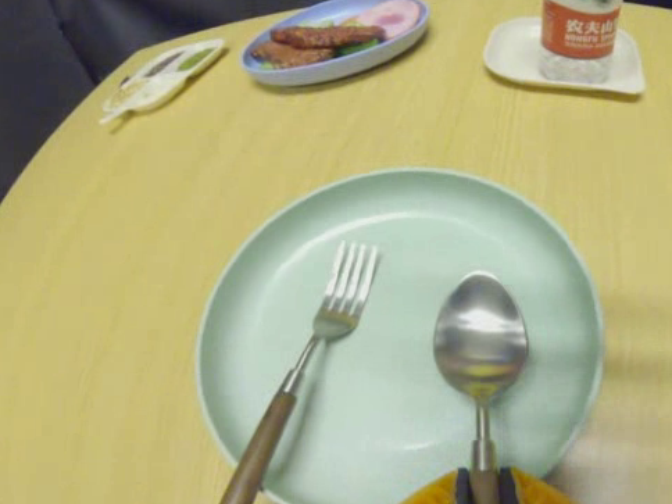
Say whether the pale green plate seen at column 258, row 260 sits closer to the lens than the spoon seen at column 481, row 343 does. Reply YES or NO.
NO.
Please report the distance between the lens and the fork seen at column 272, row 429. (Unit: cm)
~18.8 cm.
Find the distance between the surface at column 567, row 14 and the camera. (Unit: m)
~0.252 m.
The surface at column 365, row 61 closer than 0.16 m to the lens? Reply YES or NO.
NO.
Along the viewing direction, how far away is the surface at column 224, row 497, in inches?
~6.3 in.
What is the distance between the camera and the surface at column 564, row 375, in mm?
~175 mm.
